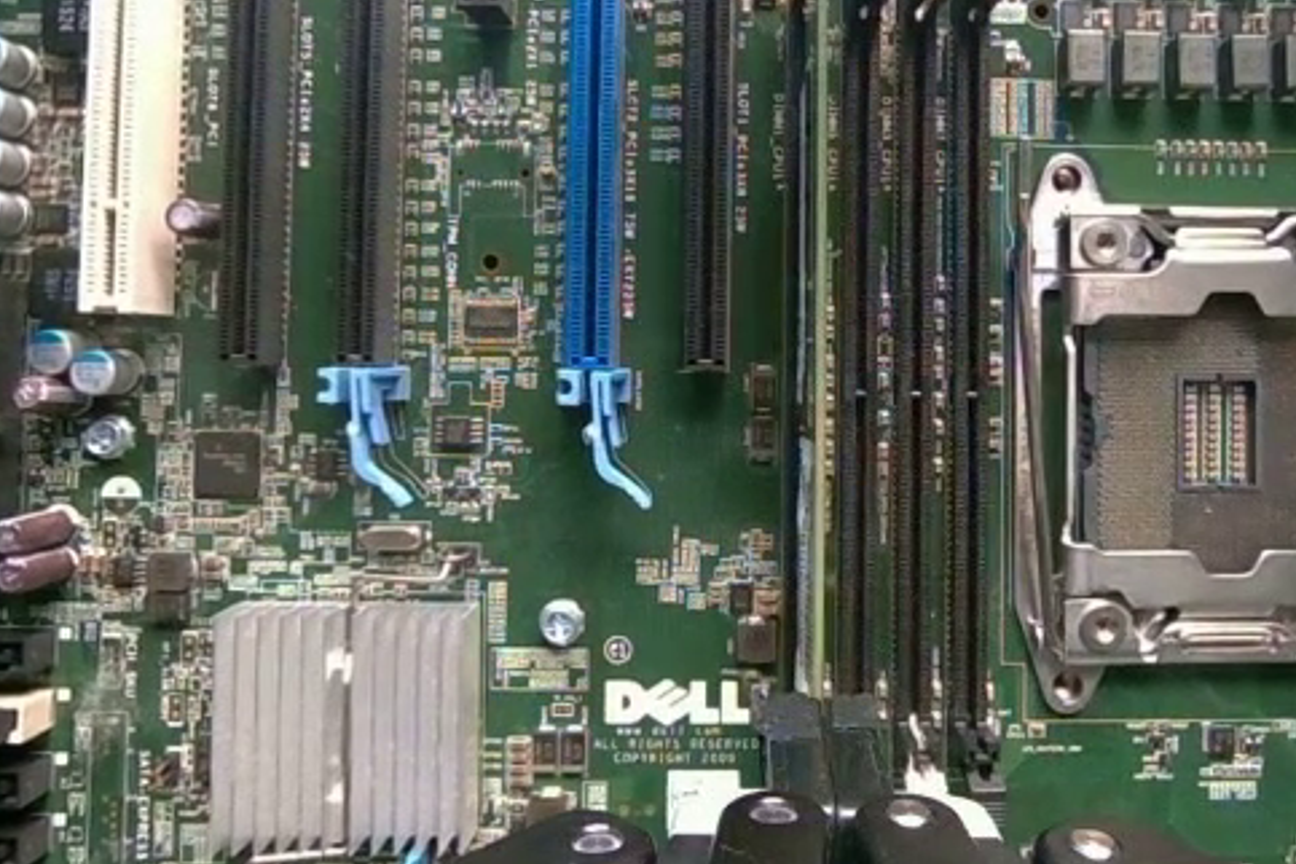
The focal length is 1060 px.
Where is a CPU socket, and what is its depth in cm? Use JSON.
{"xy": [1219, 449], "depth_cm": 19.8}
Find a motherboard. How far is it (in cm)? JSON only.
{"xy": [529, 559], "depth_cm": 19.6}
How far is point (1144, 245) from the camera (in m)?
0.20
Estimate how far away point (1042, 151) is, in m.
0.20
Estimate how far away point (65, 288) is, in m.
0.19
